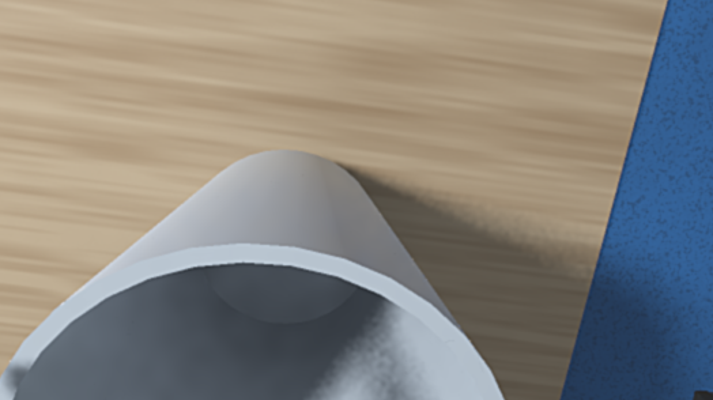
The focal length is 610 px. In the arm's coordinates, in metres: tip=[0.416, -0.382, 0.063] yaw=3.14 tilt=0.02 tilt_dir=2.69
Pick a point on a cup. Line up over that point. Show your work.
Cup: at (253, 365)
Where the gripper would land: (319, 172)
Gap right in the picture ≈ -0.019 m
Gap up in the picture ≈ -0.056 m
Picture right, in the arm's axes = (cos(yaw), sin(yaw)) = (cos(3.14), sin(3.14)) = (-1.000, 0.002)
Picture up, in the arm's axes = (-sin(yaw), cos(yaw)) = (-0.002, -1.000)
Move = gap right × picture right + gap up × picture up = -0.019 × (-1.000, 0.002) + (-0.056) × (-0.002, -1.000) = (0.019, 0.056) m
Goal = tip + move = (0.416, -0.382) + (0.019, 0.056) = (0.435, -0.326) m
Distance to move = √(0.019² + 0.056²) = 0.059 m
Already lined up (within 0.02 m)? 0.059 ≥ 0.02, so no
